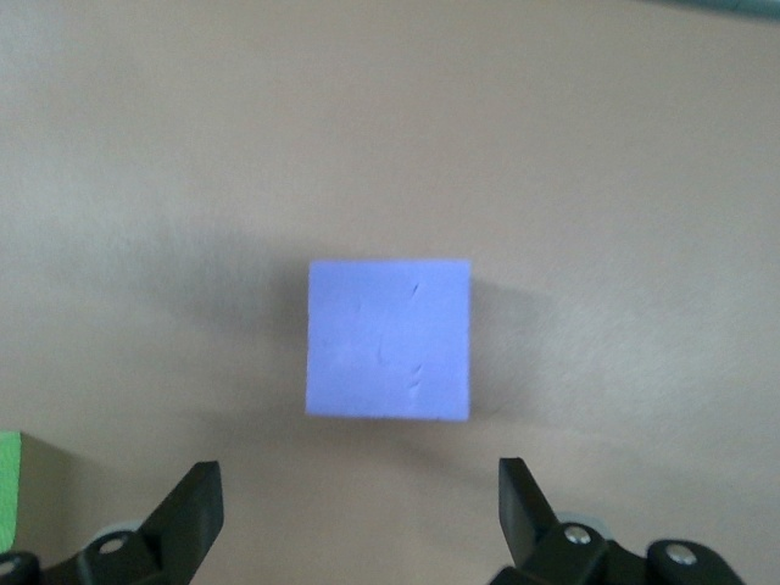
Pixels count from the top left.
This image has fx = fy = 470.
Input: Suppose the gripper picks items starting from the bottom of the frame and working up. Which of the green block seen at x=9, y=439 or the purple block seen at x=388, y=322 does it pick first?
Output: the green block
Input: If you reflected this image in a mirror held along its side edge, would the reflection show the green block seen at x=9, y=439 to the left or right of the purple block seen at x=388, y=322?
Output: right
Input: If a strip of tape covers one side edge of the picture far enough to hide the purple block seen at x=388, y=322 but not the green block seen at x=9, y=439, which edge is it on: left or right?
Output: right
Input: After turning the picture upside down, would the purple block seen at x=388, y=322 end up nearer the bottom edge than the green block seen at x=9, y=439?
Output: yes
